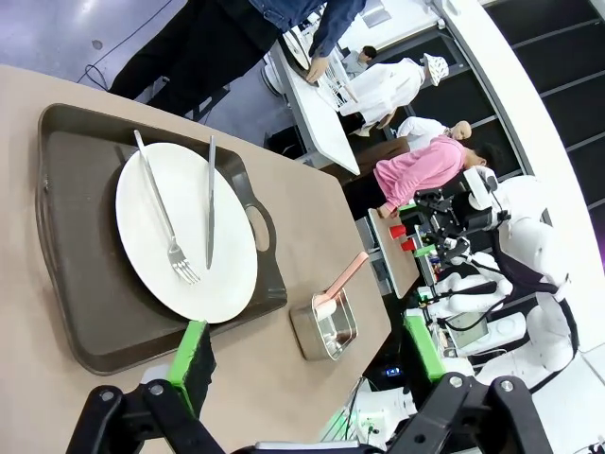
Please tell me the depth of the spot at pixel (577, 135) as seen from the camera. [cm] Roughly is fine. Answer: 336 cm
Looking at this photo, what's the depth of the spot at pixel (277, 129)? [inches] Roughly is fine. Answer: 127 in
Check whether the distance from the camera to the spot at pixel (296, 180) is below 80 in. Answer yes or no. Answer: yes
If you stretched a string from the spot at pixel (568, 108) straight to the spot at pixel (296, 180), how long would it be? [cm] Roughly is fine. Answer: 461 cm
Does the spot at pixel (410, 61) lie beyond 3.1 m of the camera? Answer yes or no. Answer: no
